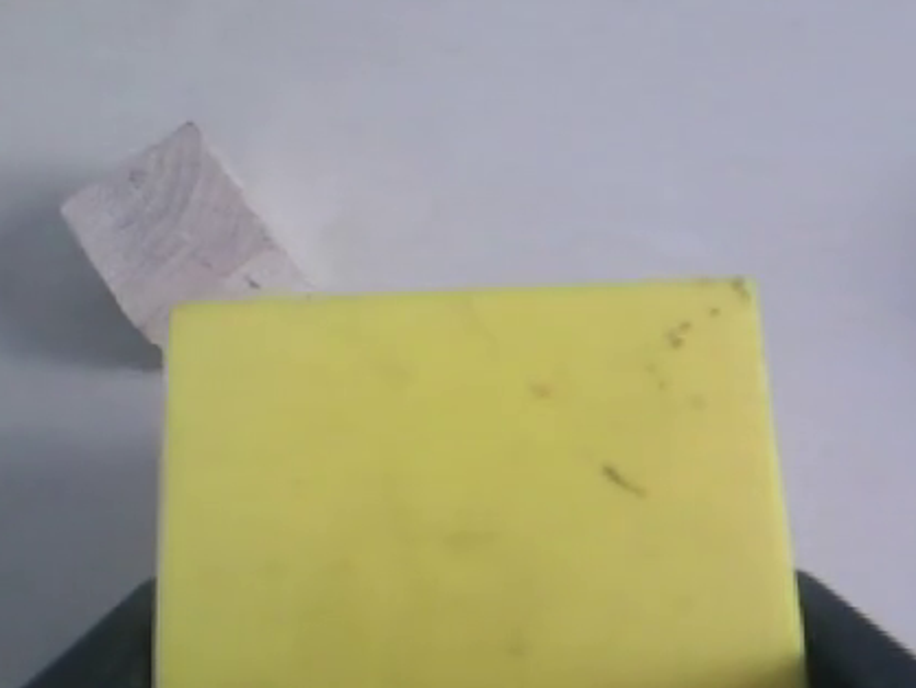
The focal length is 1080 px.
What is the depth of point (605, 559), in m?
0.096
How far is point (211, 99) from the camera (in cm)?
30.9
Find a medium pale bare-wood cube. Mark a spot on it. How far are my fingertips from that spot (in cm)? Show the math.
Where the fingertips would meet: pixel (477, 654), depth: about 12.0 cm
Medium pale bare-wood cube: pixel (172, 233), depth: about 25.4 cm
Forward = object depth - fingertip depth = 25.4 - 12.0 = 13.4 cm
Right of the fingertips: about -7.0 cm
Down from the fingertips: about -6.1 cm
Total distance = sqrt(forward^2 + right^2 + down^2) = sqrt(13.4^2 + (-7.0)^2 + (-6.1)^2) = 16.3 cm
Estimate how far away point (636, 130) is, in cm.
29.4
